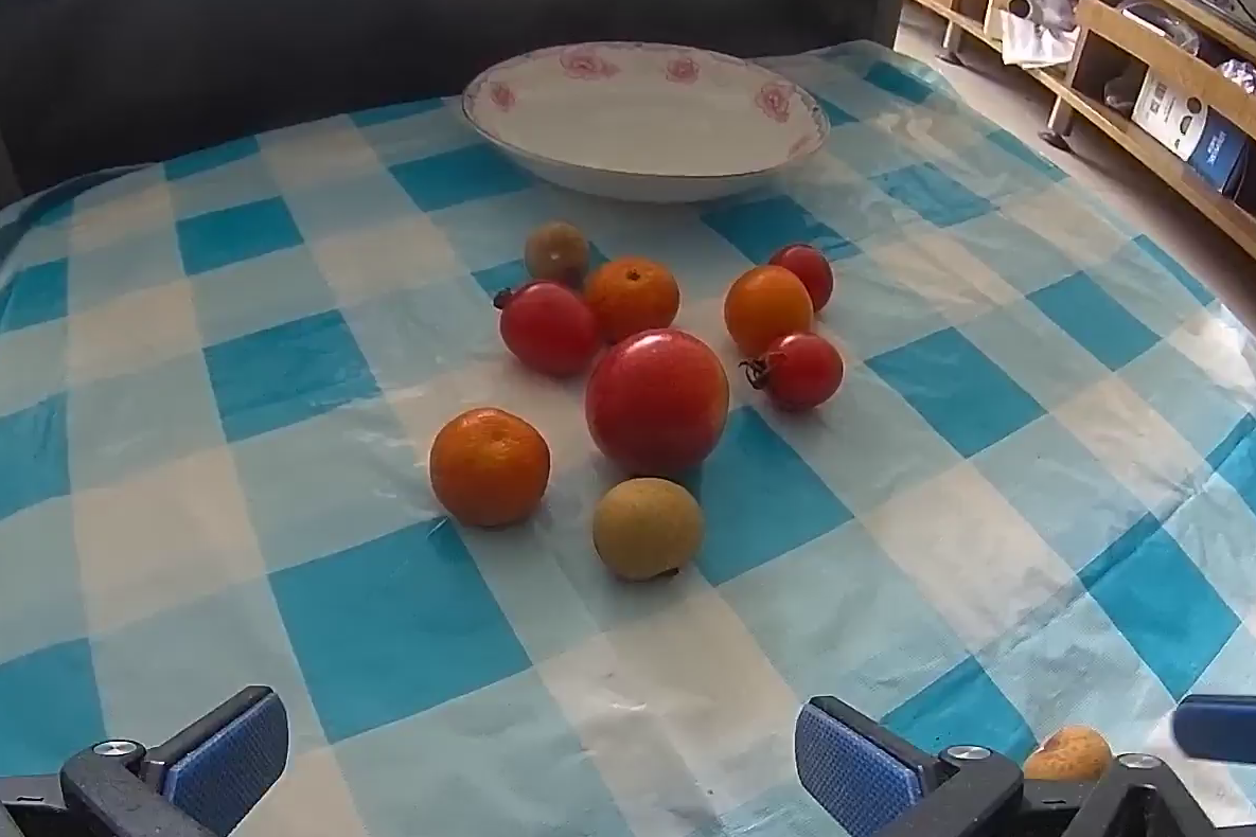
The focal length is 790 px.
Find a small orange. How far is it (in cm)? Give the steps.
Location: (487, 457)
Opposite edges: (429, 466), (549, 466)
Apparent size = 549 − 429 = 120 px
Actual size ≈ 3.4 cm
Distance from the camera = focal length × actual size / apparent size = 790 × 3.4 / 120 = 22.4 cm
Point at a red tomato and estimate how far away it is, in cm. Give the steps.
Location: (657, 389)
Opposite edges: (585, 402), (727, 402)
Apparent size = 727 − 585 = 142 px
Actual size ≈ 4.1 cm
Distance from the camera = focal length × actual size / apparent size = 790 × 4.1 / 142 = 22.8 cm
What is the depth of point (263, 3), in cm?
36.1
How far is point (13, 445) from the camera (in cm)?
24.2
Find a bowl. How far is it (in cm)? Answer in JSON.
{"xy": [629, 122], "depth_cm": 39.0}
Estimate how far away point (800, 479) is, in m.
0.246
